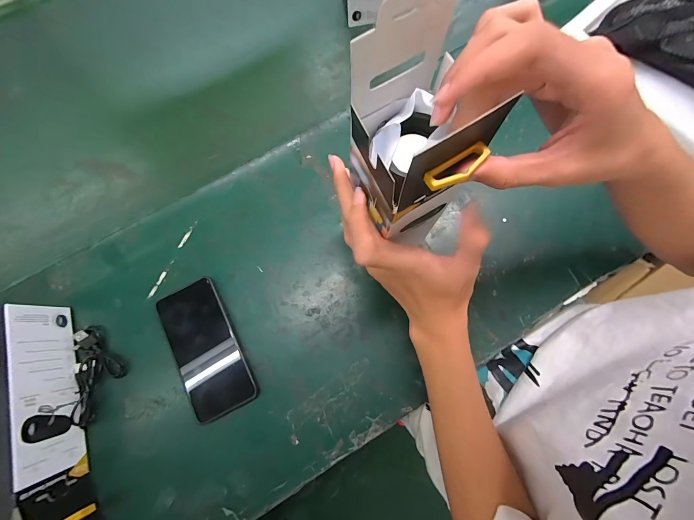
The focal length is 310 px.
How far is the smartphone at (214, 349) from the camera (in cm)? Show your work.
Edge pixels: (179, 290), (230, 411)
Physical size across the view ~ 16.3 cm
Apparent size = sqrt((230 - 179)**2 + (411 - 290)**2) = 131 px
Depth = focal length * physical size / apparent size = 310 * 16.3 / 131 = 38.6 cm
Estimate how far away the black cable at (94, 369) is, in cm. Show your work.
Edge pixels: (88, 327), (85, 428)
Physical size across the view ~ 12.4 cm
Apparent size = sqrt((88 - 85)**2 + (428 - 327)**2) = 101 px
Depth = focal length * physical size / apparent size = 310 * 12.4 / 101 = 38.1 cm
